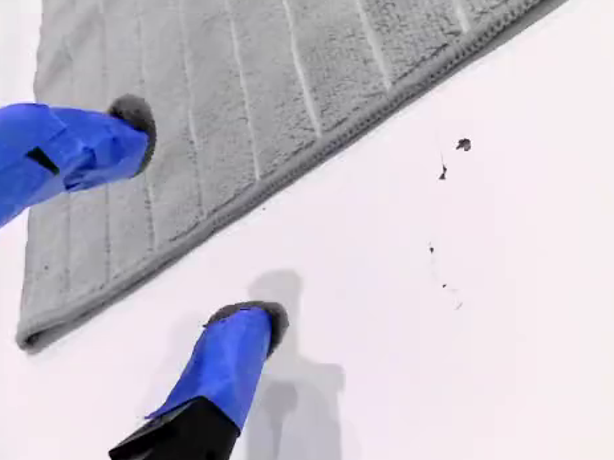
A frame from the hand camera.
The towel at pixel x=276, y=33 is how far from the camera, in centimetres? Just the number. 22.5
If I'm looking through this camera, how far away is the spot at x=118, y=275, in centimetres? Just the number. 23.1
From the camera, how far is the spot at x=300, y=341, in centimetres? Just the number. 17.1
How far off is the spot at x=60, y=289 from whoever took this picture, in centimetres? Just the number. 25.3
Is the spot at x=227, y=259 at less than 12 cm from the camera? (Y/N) N.
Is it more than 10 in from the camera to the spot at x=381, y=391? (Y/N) N.
